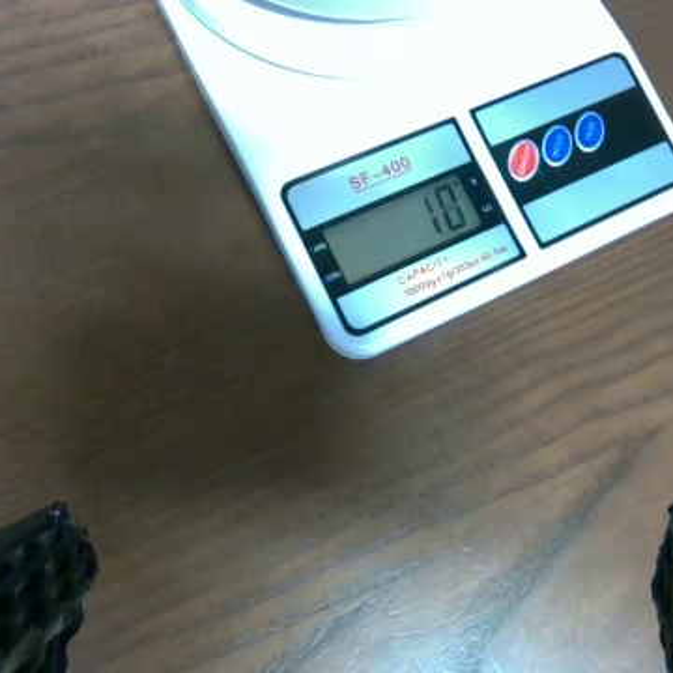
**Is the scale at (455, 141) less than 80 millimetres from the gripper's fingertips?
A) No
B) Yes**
A)

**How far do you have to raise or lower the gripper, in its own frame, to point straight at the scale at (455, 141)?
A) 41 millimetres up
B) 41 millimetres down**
A)

